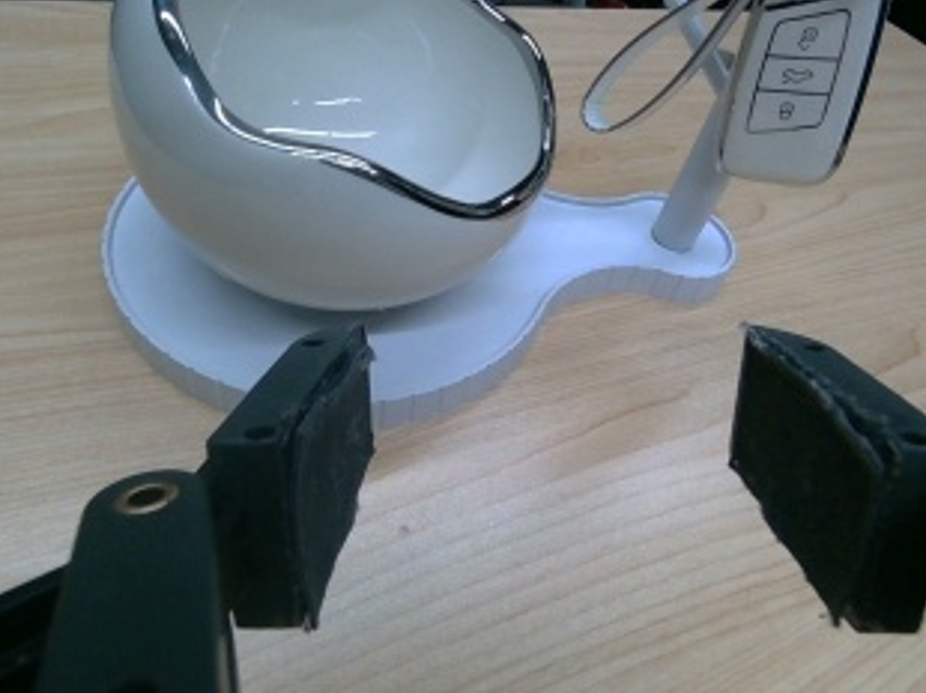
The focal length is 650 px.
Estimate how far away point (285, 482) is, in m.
0.069
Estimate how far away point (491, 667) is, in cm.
17.4
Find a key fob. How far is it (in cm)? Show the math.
Location: (816, 22)
Endpoints: (738, 55), (864, 91)
Span in pixels = √((864 - 738)² + (91 - 55)²) = 131 px
True span ≈ 4.0 cm
Depth = focal length × true span / span in pixels = 650 × 4.0 / 131 = 19.8 cm
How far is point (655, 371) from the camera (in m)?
0.255
